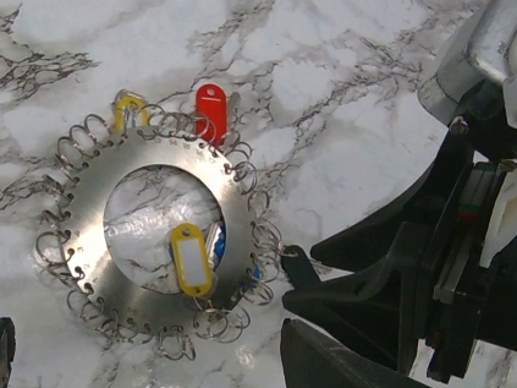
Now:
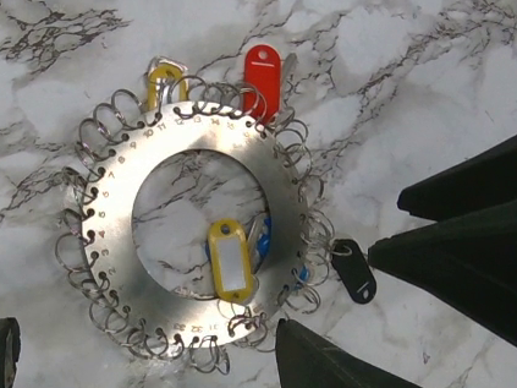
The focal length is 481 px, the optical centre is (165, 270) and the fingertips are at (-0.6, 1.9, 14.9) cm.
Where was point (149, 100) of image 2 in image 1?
[116, 124]
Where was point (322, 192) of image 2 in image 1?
[268, 205]
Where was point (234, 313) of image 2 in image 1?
[197, 307]
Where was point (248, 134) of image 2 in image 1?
[202, 153]
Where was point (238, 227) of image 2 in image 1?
[198, 231]
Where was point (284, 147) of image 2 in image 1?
[233, 165]
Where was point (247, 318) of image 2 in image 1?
[209, 311]
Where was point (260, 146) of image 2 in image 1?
[213, 164]
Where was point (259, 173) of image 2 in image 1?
[213, 187]
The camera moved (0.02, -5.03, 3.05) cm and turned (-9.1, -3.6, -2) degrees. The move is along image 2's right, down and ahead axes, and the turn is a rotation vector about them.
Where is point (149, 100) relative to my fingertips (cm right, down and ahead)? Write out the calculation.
Match in image 1: (116, 124)
Lens distortion: small
With the camera's turn undone = (116, 124) rotated by (9.1, 3.6, 2) degrees = (151, 35)
Disparity in y = 35 - 100 = -65 px
Pixels from centre = 35 - 270 = -235 px
Depth = (focal length * move down - pixels from centre * move ahead) / disparity = (481 * (-5.03) - (-235) * 3.05) / (-65) = (-2419.43 - (-716.75)) / (-65) = -1702.68 / (-65) = 26.2 cm
Right of the camera = (x - centre x) * depth / focal length = (149 - 165) * 26.2 / 481 = -0.9 cm
Down from the camera = (y - centre y) * depth / focal length = (100 - 270) * 26.2 / 481 = -9.3 cm
Offset = (right, down, depth) - fingertips = (-0.9, -9.3, 26.2) - (-0.6, 1.9, 14.9) = (-0.3, -11.2, 11.3) cm
Between the fingers? no
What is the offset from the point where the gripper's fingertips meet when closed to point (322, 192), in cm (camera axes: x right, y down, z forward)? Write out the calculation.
Match in image 1: (268, 205)
Lens distortion: small
With the camera's turn undone = (268, 205) rotated by (9.1, 3.6, 2) degrees = (308, 128)
Disparity in y = 128 - 192 = -64 px
Pixels from centre = 128 - 270 = -142 px
Depth = (focal length * move down - pixels from centre * move ahead) / disparity = (481 * (-5.03) - (-142) * 3.05) / (-64) = (-2419.43 - (-433.1)) / (-64) = -1986.33 / (-64) = 31.0 cm
Right of the camera = (x - centre x) * depth / focal length = (322 - 165) * 31.0 / 481 = 10.1 cm
Down from the camera = (y - centre y) * depth / focal length = (192 - 270) * 31.0 / 481 = -5.0 cm
Offset = (right, down, depth) - fingertips = (10.1, -5.0, 31.0) - (-0.6, 1.9, 14.9) = (10.7, -6.9, 16.1) cm
Between the fingers? no
